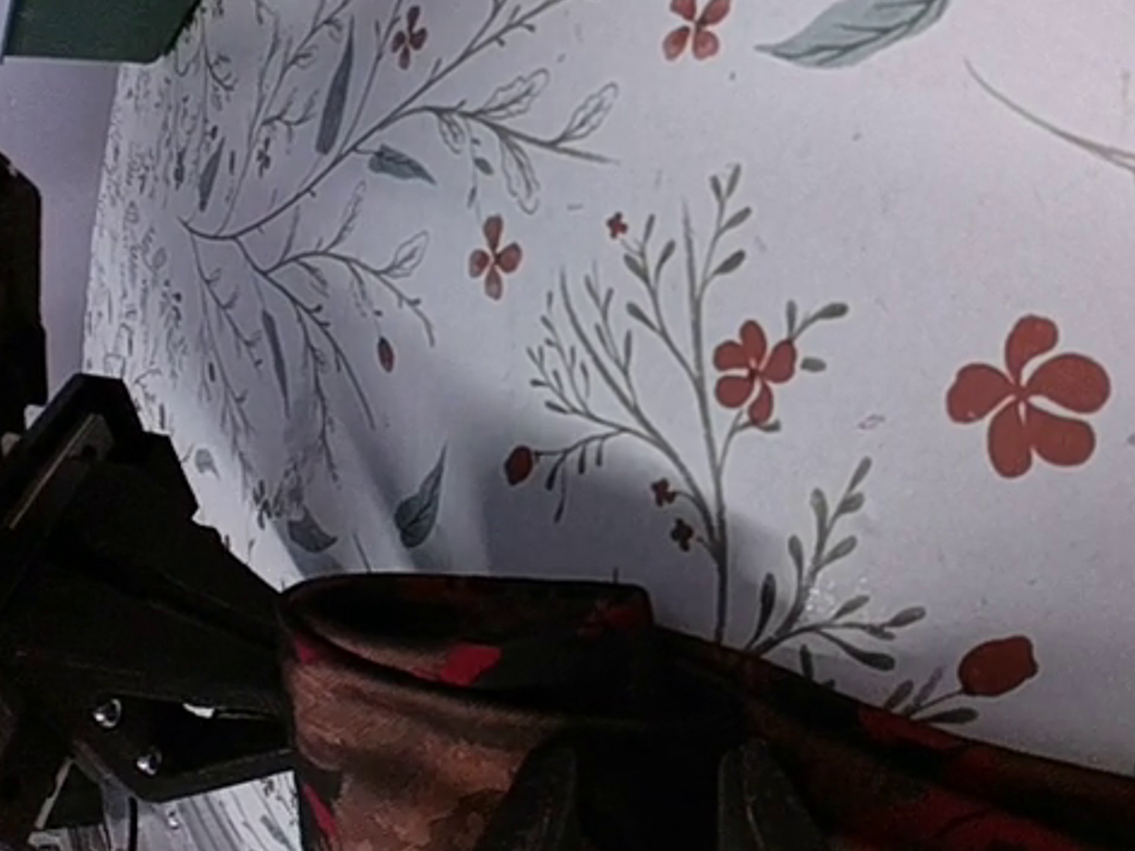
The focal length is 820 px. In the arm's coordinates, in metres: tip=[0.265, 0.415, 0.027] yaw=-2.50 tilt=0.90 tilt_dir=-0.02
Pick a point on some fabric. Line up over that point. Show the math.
Fabric: pixel (427, 683)
Going straight down, the gripper lands at: (649, 775)
Offset right in the image ~ -0.020 m
Offset up in the image ~ 0.013 m
Image right, in the arm's axes = (cos(yaw), sin(yaw)) = (cos(-2.50), sin(-2.50)) = (-0.801, -0.598)
Image up, in the arm's axes = (-sin(yaw), cos(yaw)) = (0.598, -0.801)
Move = offset right * image right + offset up * image up = -0.020 * (-0.801, -0.598) + 0.013 * (0.598, -0.801) = (0.024, 0.002) m
Target = tip + move = (0.265, 0.415) + (0.024, 0.002) = (0.289, 0.417) m
Length of the move = sqrt(0.024**2 + 0.002**2) = 0.024 m
Lined up before the move (within 0.02 m)? 0.024 >= 0.02, so no
